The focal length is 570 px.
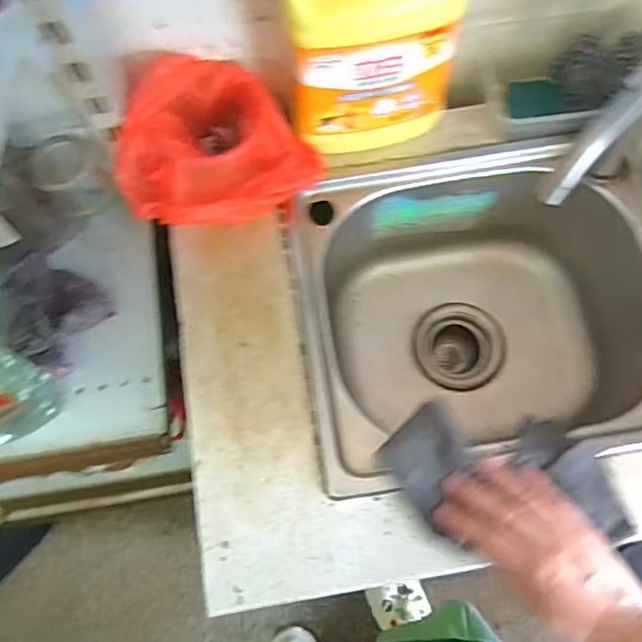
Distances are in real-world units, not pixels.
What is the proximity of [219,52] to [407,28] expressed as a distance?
0.609ft

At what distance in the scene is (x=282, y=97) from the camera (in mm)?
582

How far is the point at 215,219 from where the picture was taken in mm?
560

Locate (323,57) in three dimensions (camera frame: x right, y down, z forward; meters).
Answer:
(0.002, -0.221, 0.481)

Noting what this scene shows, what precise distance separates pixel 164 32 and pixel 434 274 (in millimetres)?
499

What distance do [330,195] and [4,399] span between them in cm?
35.8

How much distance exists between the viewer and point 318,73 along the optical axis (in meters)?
0.494

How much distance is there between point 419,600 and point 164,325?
2.891ft

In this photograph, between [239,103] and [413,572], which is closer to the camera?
[413,572]

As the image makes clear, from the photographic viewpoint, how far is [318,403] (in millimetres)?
516

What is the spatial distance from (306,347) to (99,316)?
0.219 m

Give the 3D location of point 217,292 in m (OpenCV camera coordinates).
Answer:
(-0.097, -0.027, 0.538)

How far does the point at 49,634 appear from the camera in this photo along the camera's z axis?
50.81 inches

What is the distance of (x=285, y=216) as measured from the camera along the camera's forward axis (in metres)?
0.584

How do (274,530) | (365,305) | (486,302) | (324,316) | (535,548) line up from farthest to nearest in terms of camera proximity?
(486,302)
(365,305)
(324,316)
(274,530)
(535,548)

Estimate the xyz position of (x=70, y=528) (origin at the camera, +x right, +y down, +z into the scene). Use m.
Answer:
(-0.605, 0.502, 1.388)

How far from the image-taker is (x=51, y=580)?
4.377 ft

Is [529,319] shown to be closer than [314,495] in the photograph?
No

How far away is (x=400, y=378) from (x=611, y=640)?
1.150 feet

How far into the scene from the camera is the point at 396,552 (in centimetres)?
47.6

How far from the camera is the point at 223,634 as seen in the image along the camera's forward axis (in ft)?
4.088

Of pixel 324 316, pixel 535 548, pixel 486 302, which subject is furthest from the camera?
pixel 486 302
